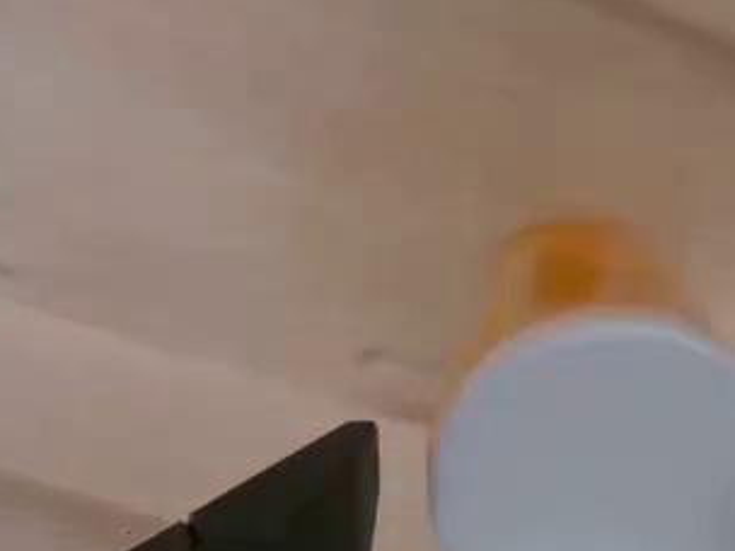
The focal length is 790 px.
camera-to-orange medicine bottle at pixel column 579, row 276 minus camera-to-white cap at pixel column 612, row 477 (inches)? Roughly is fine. Roughly 2 inches.
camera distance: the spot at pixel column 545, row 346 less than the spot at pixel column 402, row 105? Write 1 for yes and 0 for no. 1
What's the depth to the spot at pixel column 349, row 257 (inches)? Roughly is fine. Roughly 6 inches.
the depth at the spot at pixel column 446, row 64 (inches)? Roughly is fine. Roughly 6 inches.
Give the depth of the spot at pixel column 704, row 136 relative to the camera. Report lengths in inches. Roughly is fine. Roughly 5 inches.
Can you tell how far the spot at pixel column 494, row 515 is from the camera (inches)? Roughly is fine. Roughly 4 inches.
